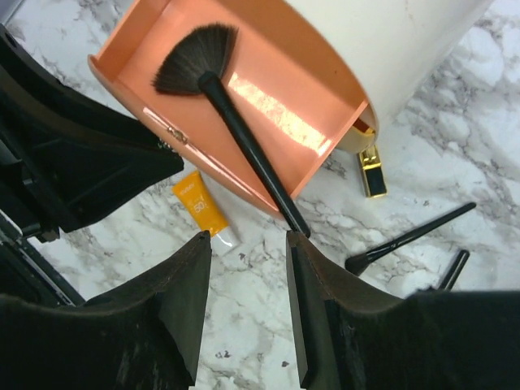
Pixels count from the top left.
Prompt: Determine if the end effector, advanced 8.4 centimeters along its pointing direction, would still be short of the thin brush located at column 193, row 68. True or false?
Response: true

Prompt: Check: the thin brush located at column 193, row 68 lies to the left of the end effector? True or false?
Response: true

